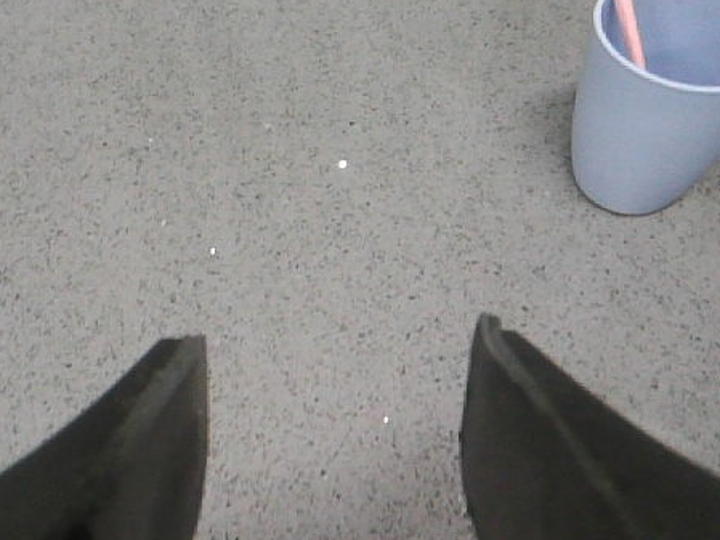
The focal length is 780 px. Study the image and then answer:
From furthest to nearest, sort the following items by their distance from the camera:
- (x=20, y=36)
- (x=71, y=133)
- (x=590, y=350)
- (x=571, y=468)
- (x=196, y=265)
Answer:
1. (x=20, y=36)
2. (x=71, y=133)
3. (x=196, y=265)
4. (x=590, y=350)
5. (x=571, y=468)

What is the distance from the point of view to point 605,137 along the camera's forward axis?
362 millimetres

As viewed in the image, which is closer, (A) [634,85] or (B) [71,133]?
(A) [634,85]

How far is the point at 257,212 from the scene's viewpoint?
1.351 ft

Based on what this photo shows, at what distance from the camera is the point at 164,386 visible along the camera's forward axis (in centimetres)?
9.9

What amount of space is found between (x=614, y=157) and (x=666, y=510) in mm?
317

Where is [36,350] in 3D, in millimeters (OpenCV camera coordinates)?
(-152, 37, 370)

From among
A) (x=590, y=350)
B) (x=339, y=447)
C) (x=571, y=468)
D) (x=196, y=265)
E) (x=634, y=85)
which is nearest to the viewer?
(x=571, y=468)

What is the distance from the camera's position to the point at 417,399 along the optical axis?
1.174 feet

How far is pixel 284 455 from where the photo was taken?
34.5 cm

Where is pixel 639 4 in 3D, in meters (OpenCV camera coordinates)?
(0.128, -0.122, 0.360)

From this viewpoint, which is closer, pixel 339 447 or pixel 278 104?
pixel 339 447

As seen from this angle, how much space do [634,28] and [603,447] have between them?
309 mm

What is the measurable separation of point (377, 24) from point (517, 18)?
0.088 metres

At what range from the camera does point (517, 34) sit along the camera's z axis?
1.578 feet

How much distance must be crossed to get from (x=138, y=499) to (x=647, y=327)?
32.9cm

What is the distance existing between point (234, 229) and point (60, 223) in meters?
0.092

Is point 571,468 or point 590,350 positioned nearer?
point 571,468

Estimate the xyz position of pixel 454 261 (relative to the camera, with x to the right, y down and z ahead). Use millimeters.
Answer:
(47, -4, 395)

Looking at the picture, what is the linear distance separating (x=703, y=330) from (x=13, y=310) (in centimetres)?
32.6

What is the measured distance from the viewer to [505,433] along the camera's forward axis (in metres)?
0.104

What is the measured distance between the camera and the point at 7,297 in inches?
15.16

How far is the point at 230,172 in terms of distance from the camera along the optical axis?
426mm
